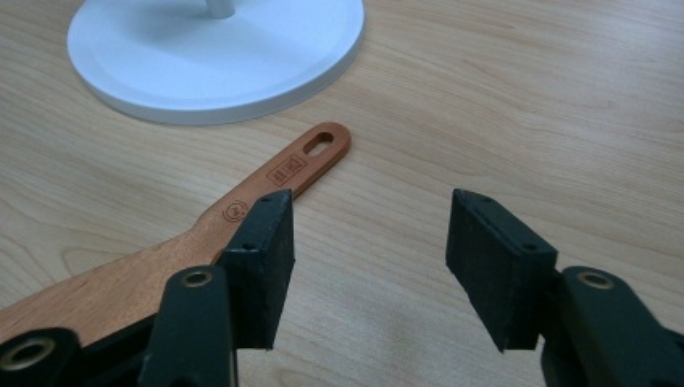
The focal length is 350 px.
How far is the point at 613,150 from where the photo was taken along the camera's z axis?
201mm

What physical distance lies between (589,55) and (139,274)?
12.33 inches

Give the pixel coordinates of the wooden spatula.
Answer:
(266, 189)

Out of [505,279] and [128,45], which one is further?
[128,45]

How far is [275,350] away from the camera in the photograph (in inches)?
5.55

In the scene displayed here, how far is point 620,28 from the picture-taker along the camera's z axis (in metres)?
0.268

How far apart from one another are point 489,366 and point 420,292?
1.51 inches

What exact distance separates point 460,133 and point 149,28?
8.84 inches

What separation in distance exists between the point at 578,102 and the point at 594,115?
13 millimetres

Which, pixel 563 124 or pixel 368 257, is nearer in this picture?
pixel 368 257

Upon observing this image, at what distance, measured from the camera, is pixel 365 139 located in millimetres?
203

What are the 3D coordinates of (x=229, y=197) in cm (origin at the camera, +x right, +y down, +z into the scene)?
(-5.4, 0.2, 17.0)

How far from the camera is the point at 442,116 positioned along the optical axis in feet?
0.702

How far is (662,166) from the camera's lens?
7.66 inches

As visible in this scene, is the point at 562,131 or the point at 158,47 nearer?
the point at 562,131

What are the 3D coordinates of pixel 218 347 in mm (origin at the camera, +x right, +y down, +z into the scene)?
(-18, 22, 51)

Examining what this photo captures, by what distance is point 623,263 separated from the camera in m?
0.163

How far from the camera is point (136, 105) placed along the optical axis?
20.4cm
